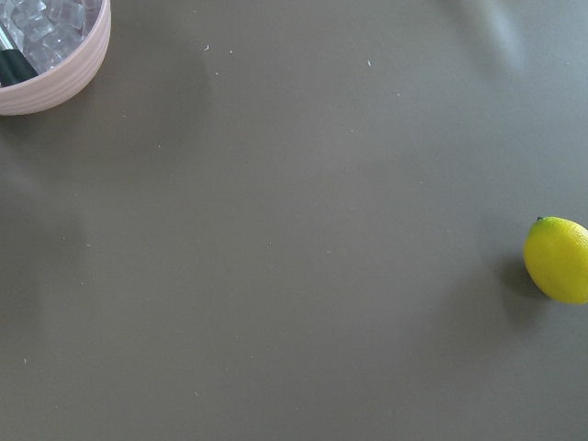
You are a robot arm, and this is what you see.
Of the spot at x=497, y=141 and the spot at x=345, y=314, which has the smaller depth? -> The spot at x=345, y=314
The spot at x=44, y=81 is how far from the camera? No need to be exact. Don't use digits. -> Fourteen inches
Which lies at the greater depth: the spot at x=109, y=399 or the spot at x=320, y=217? -> The spot at x=320, y=217
What's the camera depth reading for the spot at x=572, y=231? No need to be exact. Don't use digits. -> Sixteen inches
I want to know how far the spot at x=10, y=382 is from the camera. No need to be exact. Don't use digits. -> Fourteen inches
